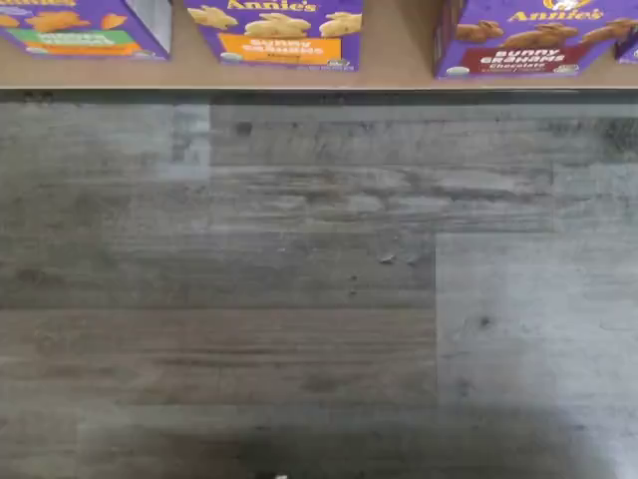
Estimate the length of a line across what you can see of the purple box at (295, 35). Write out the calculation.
Actual size ≈ 13.4 cm
Edge pixels: (203, 35), (360, 35)
Size in pixels = 360 - 203 = 157 px
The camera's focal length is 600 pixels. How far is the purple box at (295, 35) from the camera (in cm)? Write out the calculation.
Distance = focal length × actual size / size in pixels = 600 × 13.4 / 157 = 51.2 cm
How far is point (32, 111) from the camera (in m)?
0.670
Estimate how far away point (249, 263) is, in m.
0.653
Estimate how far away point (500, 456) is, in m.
0.635
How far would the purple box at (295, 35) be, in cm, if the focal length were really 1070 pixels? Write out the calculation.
Distance = focal length × actual size / size in pixels = 1070 × 13.4 / 157 = 91.3 cm
